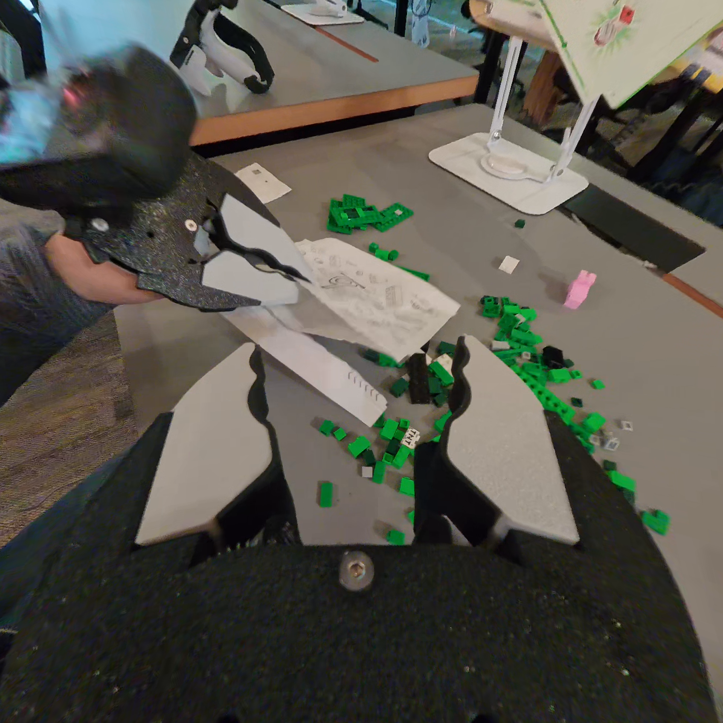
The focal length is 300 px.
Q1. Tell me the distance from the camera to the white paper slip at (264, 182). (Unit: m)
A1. about 0.45 m

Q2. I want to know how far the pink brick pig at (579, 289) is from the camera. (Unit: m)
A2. about 0.34 m

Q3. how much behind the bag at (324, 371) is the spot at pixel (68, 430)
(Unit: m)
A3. about 0.70 m

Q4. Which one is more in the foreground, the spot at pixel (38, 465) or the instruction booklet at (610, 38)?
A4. the instruction booklet at (610, 38)

